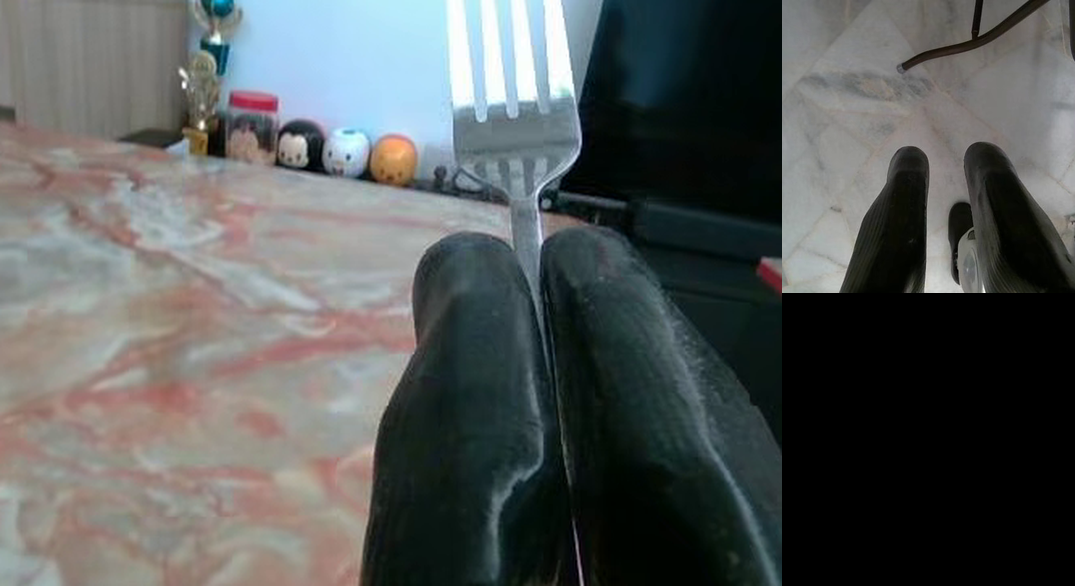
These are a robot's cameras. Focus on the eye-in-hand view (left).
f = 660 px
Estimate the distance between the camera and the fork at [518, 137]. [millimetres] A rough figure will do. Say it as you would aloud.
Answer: one hundred nineteen millimetres
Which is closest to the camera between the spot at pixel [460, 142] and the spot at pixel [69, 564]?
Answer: the spot at pixel [460, 142]
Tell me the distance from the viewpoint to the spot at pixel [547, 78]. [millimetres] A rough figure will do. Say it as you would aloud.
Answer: one hundred twenty-one millimetres
